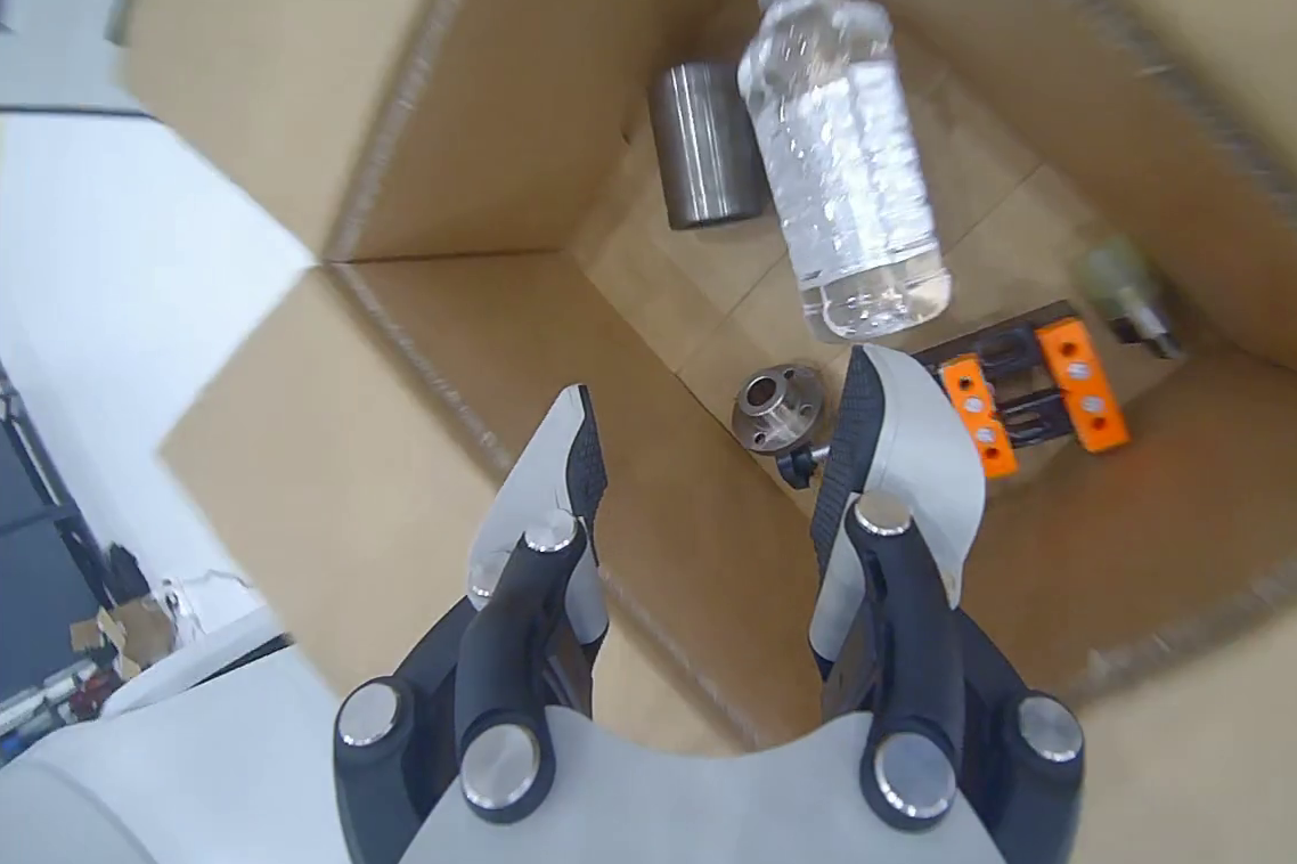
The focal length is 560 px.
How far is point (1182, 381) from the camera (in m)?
0.248
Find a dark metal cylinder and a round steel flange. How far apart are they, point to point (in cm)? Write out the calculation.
Dark metal cylinder: pixel (703, 145), depth ≈ 26.3 cm
Round steel flange: pixel (769, 407), depth ≈ 29.8 cm
Difference in the image plane ≈ 13.2 cm
Depth difference = 29.8 − 26.3 = 3.5 cm
Distance = √(difference in the image plane² + depth difference²) = √(13.2² + 3.5²) = 13.7 cm
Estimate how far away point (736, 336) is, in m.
0.342
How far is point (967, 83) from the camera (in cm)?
25.6
